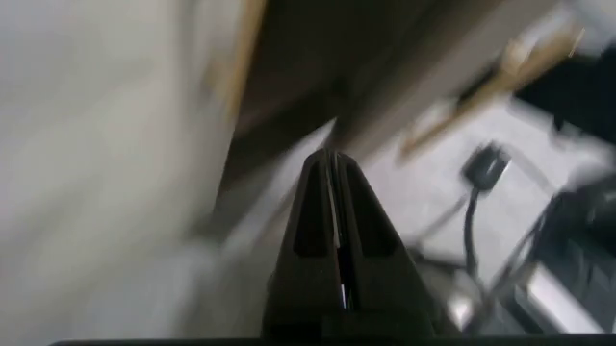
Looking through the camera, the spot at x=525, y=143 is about 53.3 inches away.
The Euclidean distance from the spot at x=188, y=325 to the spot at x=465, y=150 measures 42.3 inches.
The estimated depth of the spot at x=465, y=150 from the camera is 46.1 inches.
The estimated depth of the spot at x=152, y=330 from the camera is 23.9 inches.
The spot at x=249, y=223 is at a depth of 29.6 inches.
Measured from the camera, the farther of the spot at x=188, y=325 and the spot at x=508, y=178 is the spot at x=508, y=178.
